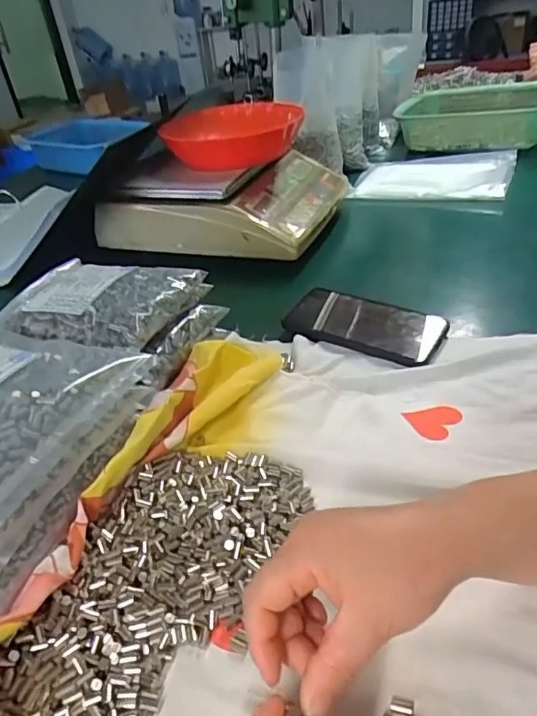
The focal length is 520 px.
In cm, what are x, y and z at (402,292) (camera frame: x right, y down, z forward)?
(16.6, -8.1, 64.5)

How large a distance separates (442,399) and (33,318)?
371 mm

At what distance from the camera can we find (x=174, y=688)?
0.29 meters

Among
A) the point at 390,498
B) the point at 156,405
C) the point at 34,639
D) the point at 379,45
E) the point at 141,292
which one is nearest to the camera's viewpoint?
the point at 34,639

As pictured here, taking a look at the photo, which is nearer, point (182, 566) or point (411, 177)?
point (182, 566)

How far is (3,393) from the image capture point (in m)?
0.35

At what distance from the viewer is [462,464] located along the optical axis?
398 mm

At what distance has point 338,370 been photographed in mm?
501

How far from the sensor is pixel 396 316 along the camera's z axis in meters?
0.54

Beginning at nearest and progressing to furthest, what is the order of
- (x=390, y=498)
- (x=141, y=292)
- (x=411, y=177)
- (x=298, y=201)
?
1. (x=390, y=498)
2. (x=141, y=292)
3. (x=298, y=201)
4. (x=411, y=177)

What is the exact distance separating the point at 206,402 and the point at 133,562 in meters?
0.14

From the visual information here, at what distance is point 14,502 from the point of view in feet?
1.06

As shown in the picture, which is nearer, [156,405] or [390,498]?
[390,498]

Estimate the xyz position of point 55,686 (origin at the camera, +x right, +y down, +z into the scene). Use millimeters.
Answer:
(-120, 186, 294)

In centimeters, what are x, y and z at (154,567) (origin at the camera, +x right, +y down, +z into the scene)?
(-7.7, 14.1, 34.9)

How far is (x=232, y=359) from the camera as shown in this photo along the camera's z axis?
1.585 ft

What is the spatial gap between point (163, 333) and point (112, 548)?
7.84 inches

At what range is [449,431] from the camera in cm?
42.4

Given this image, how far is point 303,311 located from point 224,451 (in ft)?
0.70

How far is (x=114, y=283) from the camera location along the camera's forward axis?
48.6 centimetres

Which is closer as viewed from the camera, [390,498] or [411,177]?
[390,498]

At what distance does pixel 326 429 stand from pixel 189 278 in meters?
0.20

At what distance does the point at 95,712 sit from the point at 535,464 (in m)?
0.33
